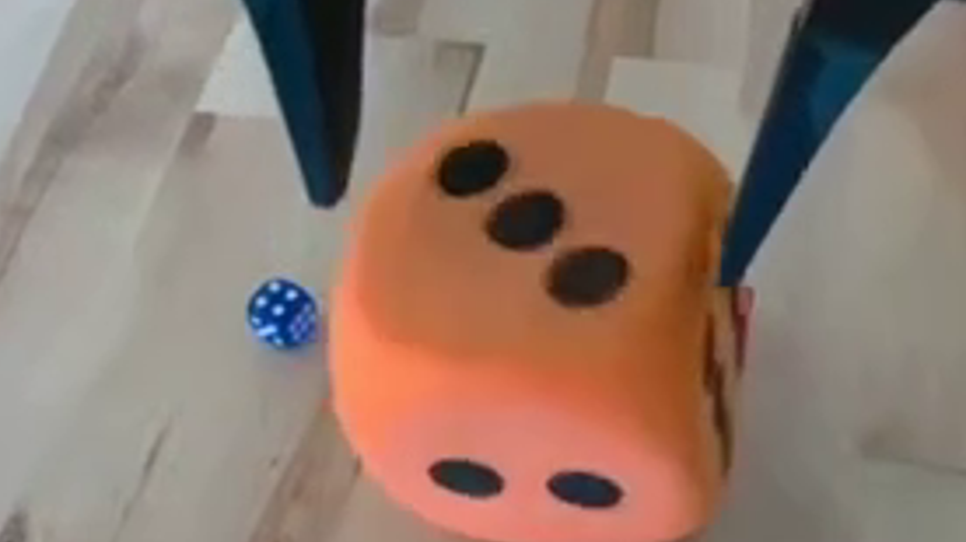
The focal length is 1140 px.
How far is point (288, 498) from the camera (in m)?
0.298
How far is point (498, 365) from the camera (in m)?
0.218
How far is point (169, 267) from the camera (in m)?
0.335
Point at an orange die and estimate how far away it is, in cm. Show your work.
Pixel: (533, 340)
Edge pixels: (334, 326), (736, 326)
Span in the image = 736 - 334 = 402 px
Actual span ≈ 8.2 cm
Distance = focal length * actual span / span in the image = 1140 * 8.2 / 402 = 23.3 cm
